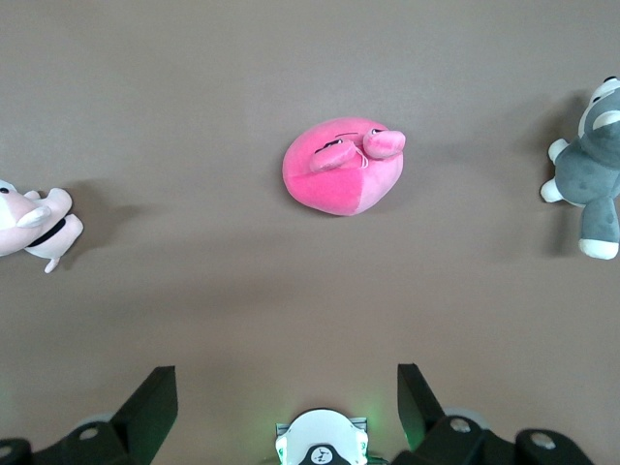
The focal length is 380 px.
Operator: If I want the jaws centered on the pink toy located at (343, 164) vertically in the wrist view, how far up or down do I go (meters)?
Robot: up 0.113
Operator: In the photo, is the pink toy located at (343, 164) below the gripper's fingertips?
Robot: No
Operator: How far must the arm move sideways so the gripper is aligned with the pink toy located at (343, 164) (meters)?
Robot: right 0.056
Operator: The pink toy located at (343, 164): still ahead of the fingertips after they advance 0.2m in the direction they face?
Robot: Yes
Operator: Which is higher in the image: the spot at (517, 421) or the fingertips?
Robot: The fingertips
